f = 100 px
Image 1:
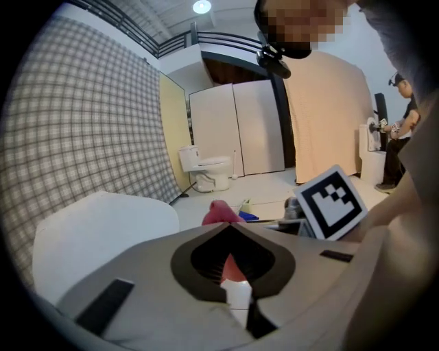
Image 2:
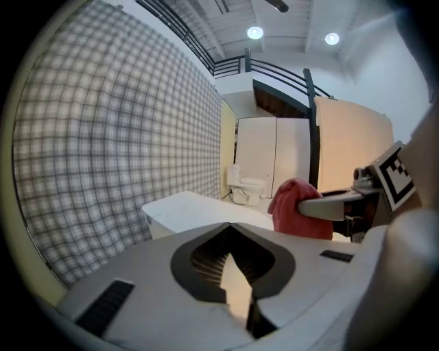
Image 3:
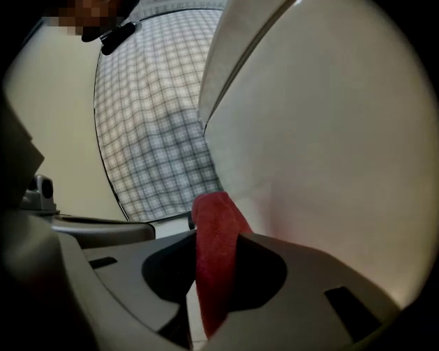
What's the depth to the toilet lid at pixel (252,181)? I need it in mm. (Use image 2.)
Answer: 1588 mm.
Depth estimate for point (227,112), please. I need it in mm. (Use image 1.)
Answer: 1633 mm.
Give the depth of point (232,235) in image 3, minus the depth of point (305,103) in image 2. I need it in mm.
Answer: -1676 mm.
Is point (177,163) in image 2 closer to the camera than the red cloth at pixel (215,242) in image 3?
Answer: No.
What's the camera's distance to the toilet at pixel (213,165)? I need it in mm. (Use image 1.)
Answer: 1229 mm.
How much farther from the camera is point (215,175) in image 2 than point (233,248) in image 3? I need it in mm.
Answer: 1405 mm.
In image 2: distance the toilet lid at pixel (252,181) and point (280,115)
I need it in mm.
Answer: 2554 mm.
